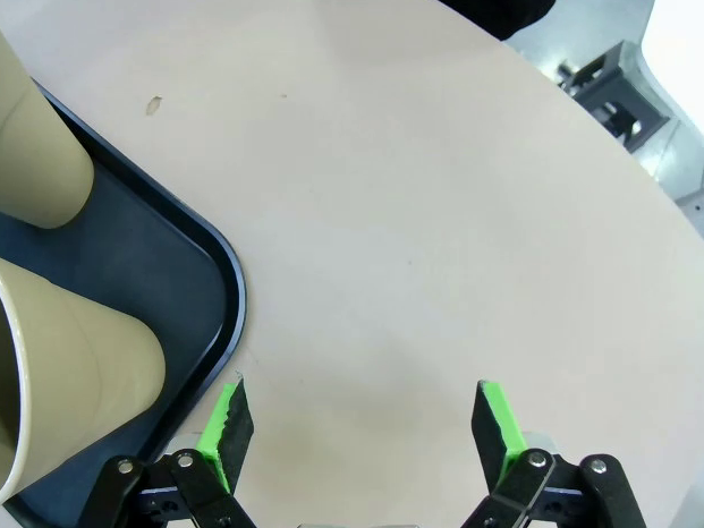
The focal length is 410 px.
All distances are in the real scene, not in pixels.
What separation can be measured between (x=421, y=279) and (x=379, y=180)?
0.07 meters

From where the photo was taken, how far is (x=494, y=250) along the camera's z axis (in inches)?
10.77

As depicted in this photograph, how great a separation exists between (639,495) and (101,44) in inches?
23.79

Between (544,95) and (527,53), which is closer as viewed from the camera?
(544,95)

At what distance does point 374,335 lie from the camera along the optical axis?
0.25 meters

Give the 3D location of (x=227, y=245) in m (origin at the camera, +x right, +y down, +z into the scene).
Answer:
(-0.074, -0.011, 0.237)

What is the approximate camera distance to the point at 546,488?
0.270 feet

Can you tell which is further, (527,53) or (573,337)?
(527,53)

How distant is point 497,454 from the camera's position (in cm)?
10.4

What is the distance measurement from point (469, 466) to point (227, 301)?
0.623ft

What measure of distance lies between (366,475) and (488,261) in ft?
0.53

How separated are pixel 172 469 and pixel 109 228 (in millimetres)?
206

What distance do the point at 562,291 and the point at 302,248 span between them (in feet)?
0.62

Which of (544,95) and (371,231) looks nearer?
(371,231)

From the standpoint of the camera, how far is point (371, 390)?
0.804 feet

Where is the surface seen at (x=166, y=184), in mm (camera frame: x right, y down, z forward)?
(-124, -54, 253)

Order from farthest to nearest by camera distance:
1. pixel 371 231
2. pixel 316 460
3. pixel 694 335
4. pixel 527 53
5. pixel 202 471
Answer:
1. pixel 527 53
2. pixel 694 335
3. pixel 371 231
4. pixel 316 460
5. pixel 202 471

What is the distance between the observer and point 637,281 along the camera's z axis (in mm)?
288

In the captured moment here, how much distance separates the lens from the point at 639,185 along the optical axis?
12.14 inches

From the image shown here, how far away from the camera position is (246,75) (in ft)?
0.90

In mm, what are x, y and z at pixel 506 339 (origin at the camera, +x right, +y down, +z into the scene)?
(105, 51, 263)

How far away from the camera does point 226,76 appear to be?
274 mm

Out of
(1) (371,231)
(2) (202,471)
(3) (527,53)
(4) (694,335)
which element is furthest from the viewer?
(3) (527,53)
